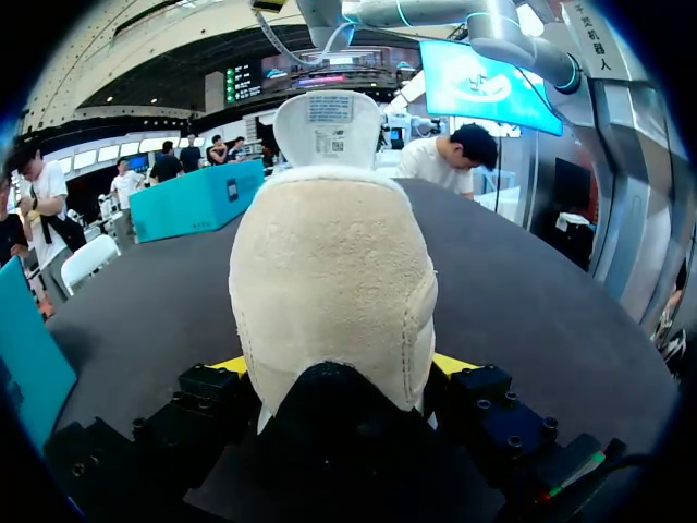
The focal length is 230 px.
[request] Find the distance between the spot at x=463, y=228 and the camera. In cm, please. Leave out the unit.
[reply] 36.6
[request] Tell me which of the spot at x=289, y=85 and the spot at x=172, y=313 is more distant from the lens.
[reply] spot at x=289, y=85
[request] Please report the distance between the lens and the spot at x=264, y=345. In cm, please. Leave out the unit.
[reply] 7.2
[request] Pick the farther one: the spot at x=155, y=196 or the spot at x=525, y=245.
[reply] spot at x=155, y=196
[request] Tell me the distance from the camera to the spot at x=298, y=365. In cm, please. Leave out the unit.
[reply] 6.8
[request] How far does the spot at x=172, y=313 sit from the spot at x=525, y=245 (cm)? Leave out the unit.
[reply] 50.0
